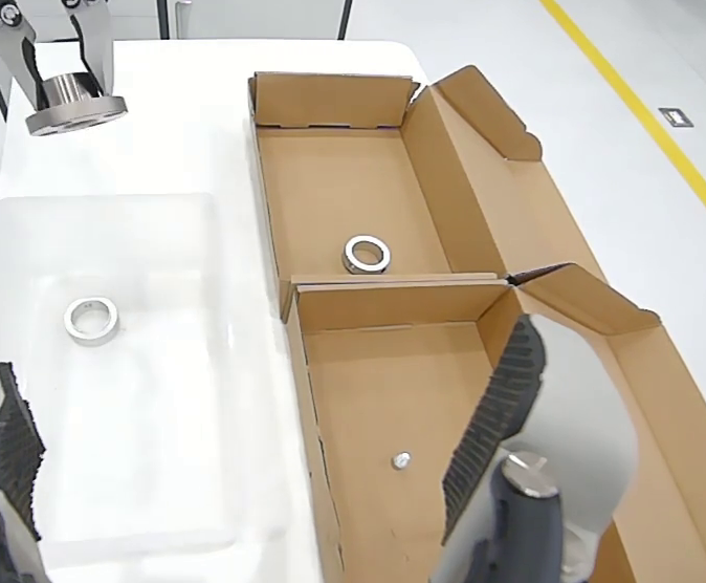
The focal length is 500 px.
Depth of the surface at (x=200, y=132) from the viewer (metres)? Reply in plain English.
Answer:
From the viewpoint of this photo, the surface at (x=200, y=132) is 0.648 metres away.
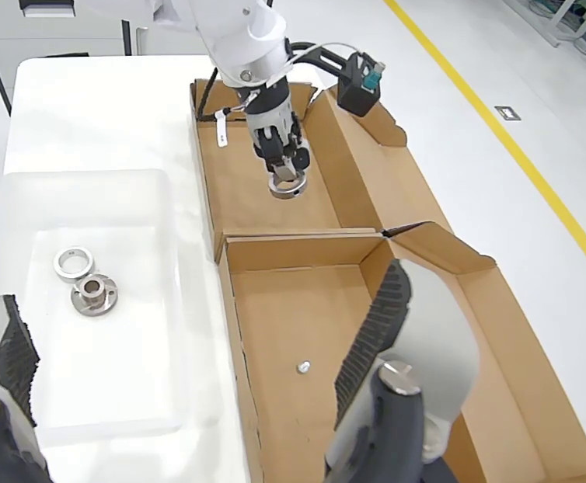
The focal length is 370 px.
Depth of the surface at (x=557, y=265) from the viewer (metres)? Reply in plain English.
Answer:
From the viewpoint of this photo, the surface at (x=557, y=265) is 1.787 metres away.
